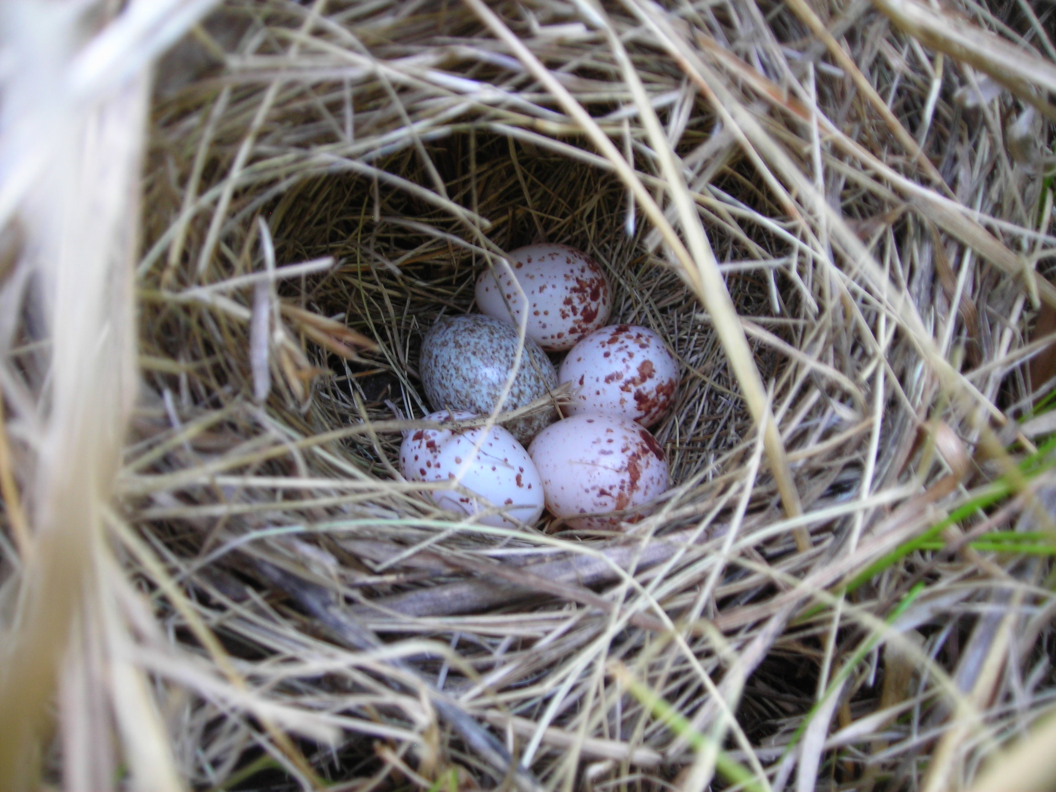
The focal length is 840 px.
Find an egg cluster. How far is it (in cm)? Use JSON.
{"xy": [525, 375], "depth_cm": 11.8}
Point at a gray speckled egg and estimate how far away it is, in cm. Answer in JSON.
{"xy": [485, 371], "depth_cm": 11.5}
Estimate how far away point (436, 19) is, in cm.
8.0
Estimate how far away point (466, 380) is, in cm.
11.5
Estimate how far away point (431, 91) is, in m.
0.082
